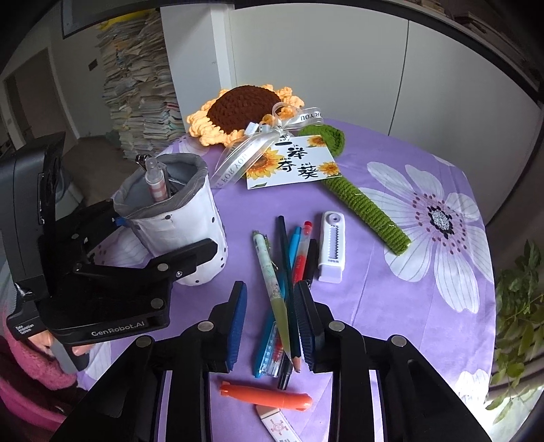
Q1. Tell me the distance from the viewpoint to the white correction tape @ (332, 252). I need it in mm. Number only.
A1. 185

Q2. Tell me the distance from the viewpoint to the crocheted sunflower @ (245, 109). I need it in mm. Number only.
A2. 281

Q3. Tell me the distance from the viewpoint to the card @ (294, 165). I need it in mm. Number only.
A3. 239

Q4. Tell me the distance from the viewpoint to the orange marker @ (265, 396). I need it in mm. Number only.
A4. 114

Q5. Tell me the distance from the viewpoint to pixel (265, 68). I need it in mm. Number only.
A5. 505

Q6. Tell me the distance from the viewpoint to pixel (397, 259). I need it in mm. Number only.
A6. 189

